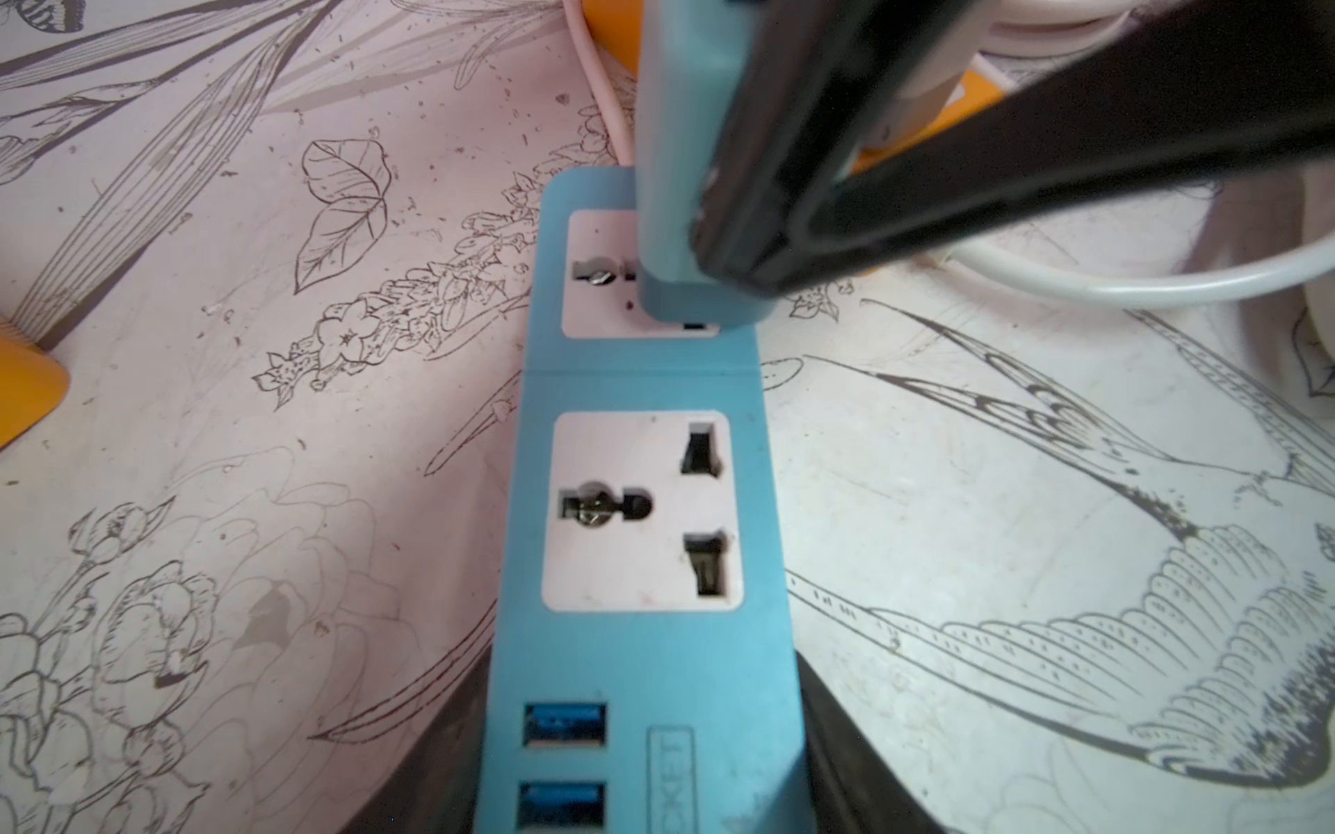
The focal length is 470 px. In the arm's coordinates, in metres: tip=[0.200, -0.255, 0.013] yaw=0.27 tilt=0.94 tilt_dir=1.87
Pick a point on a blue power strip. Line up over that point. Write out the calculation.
Blue power strip: pixel (635, 650)
Where the gripper would land: (647, 672)
Error right in the picture ≈ 0.000 m
Error up in the picture ≈ 0.003 m
Picture right, in the arm's axes = (cos(yaw), sin(yaw)) = (cos(0.27), sin(0.27)) = (0.964, 0.267)
Picture up, in the arm's axes = (-sin(yaw), cos(yaw)) = (-0.267, 0.964)
Move = error right × picture right + error up × picture up = 0.000 × (0.964, 0.267) + 0.003 × (-0.267, 0.964) = (-0.001, 0.003) m
Goal = tip + move = (0.200, -0.255) + (-0.001, 0.003) = (0.199, -0.252) m
Distance to move = √((-0.001)² + 0.003²) = 0.003 m
Lined up before moving (within 0.02 m)? 0.003 < 0.02, so yes
